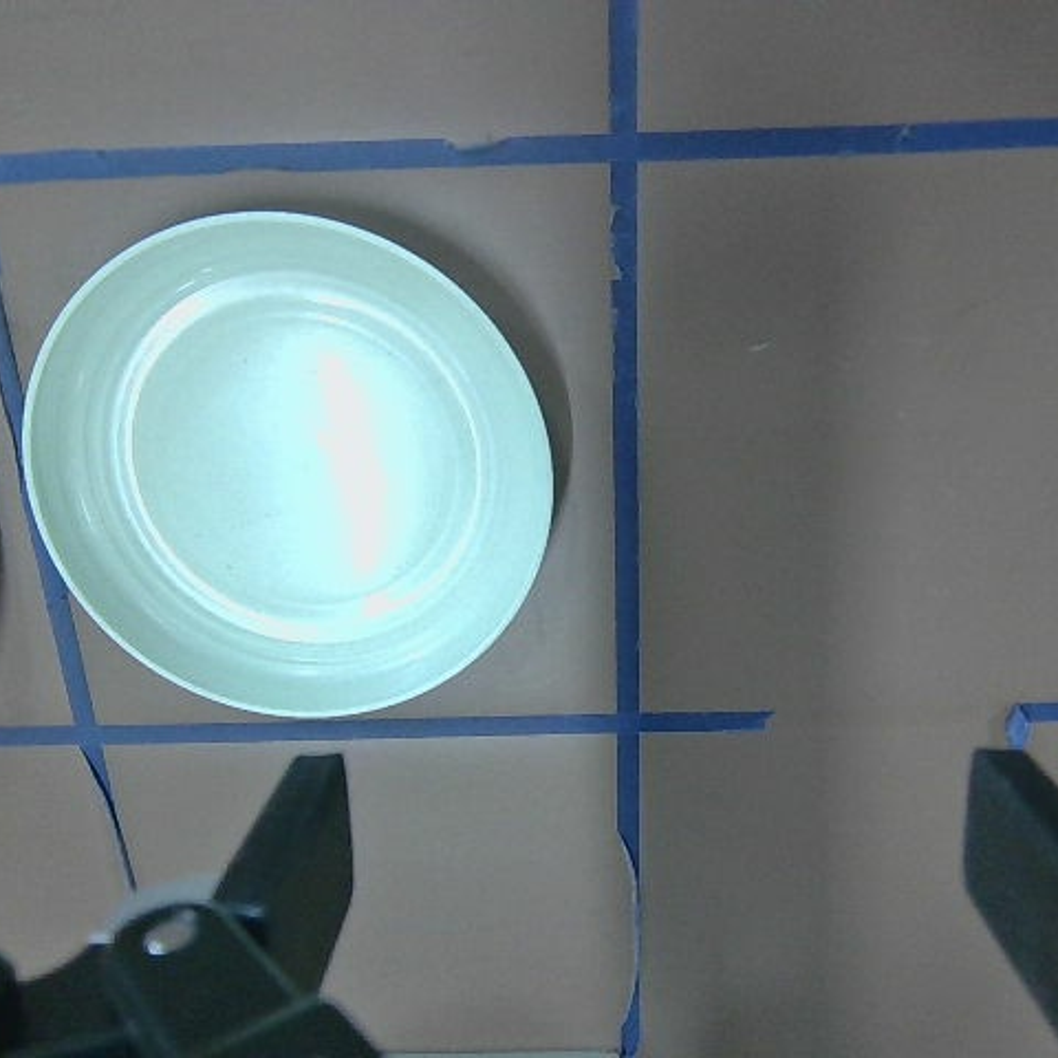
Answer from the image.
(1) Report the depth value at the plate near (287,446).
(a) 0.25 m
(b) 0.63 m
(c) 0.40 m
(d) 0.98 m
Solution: c
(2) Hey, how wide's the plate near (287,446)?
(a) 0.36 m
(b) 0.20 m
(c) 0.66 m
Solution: b
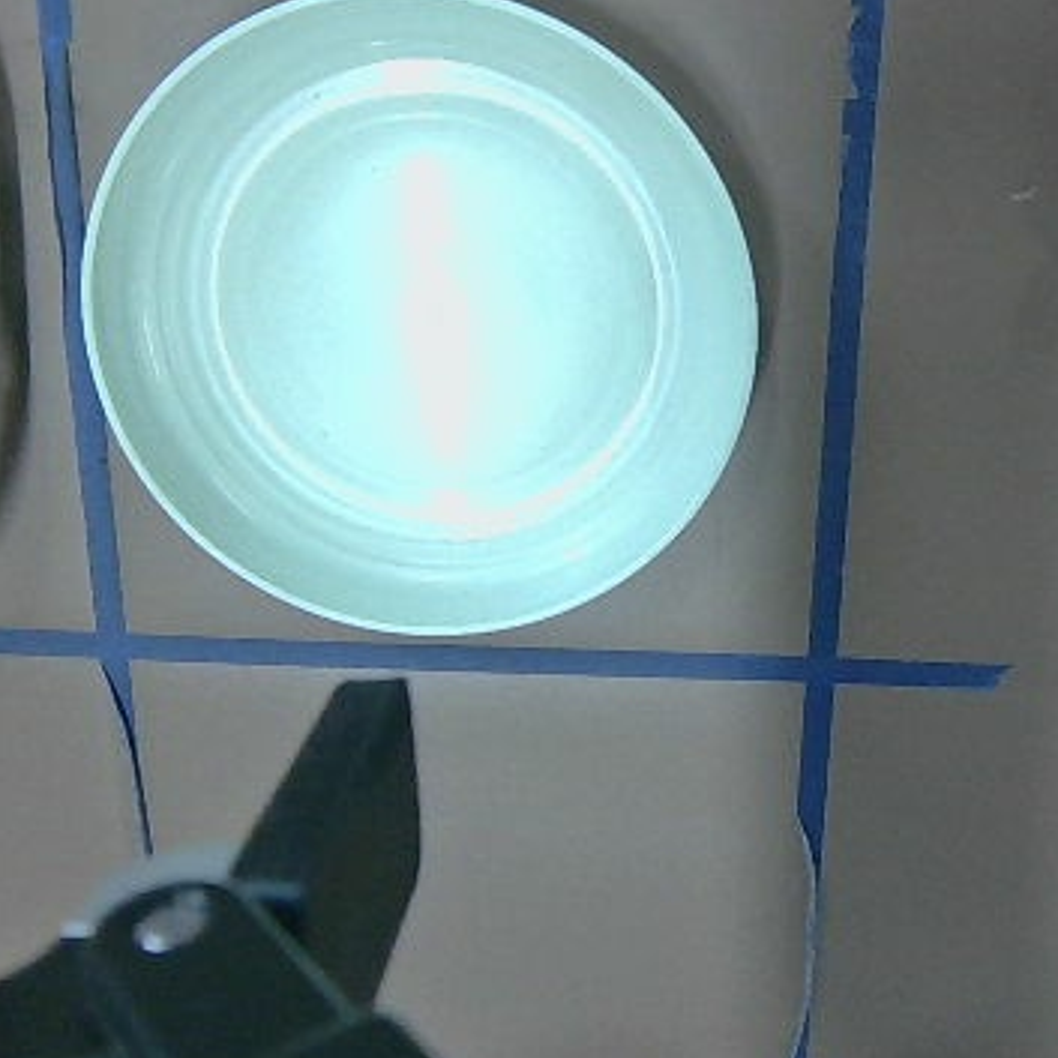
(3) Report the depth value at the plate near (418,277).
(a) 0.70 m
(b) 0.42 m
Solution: b
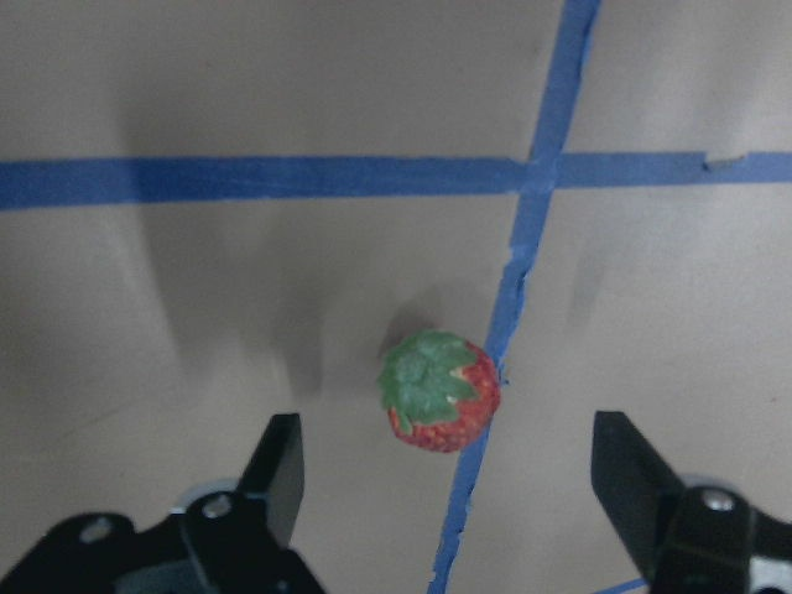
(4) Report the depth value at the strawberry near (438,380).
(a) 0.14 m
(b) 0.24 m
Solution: a
